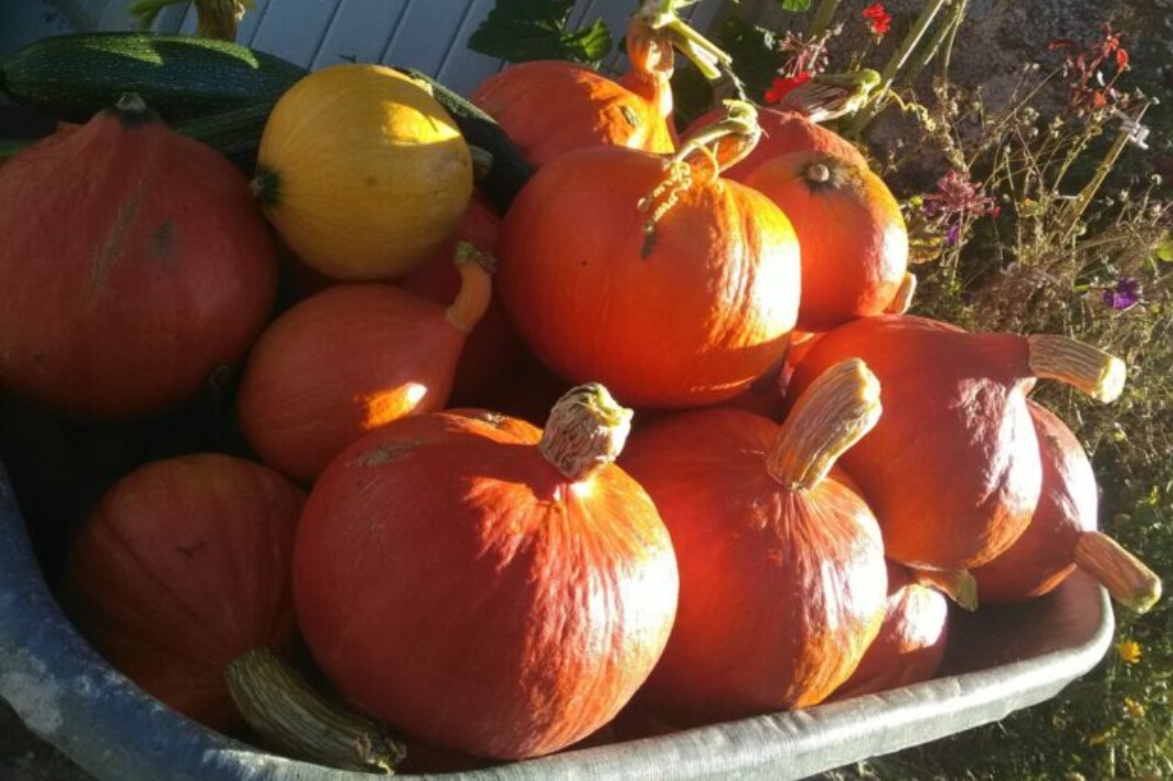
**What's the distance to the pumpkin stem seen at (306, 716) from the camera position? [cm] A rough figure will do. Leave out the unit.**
87

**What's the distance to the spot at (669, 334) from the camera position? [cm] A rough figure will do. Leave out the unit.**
102

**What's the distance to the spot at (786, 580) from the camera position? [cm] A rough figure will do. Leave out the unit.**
97

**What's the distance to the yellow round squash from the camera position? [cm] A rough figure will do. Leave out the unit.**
99

